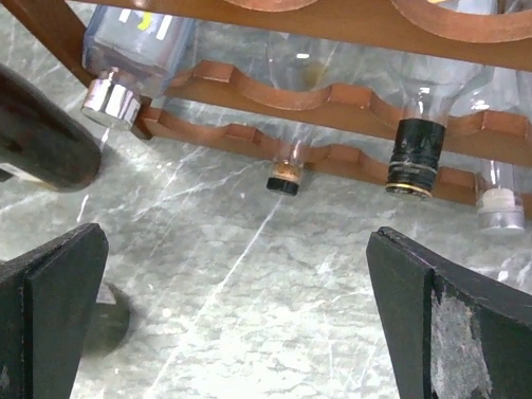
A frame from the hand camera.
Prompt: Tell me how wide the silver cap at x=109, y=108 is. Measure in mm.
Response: Best guess: 33 mm.

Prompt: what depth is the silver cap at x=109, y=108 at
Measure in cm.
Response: It's 29.0 cm away.

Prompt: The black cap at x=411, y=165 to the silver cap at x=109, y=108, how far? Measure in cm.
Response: About 19.1 cm.

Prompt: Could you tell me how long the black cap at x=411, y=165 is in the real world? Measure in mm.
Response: It measures roughly 47 mm.

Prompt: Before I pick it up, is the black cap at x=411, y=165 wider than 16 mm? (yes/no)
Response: yes

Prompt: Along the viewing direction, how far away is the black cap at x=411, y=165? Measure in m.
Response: The camera is 0.277 m from the black cap at x=411, y=165.

